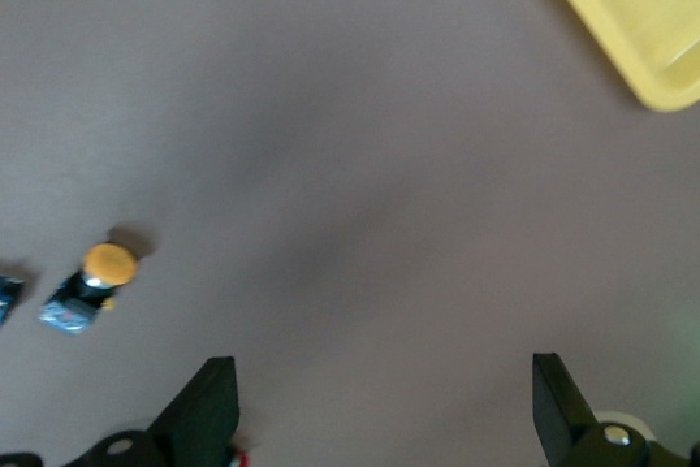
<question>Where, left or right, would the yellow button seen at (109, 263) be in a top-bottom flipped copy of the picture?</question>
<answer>Left.</answer>
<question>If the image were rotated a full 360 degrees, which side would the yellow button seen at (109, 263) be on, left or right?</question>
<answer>Left.</answer>
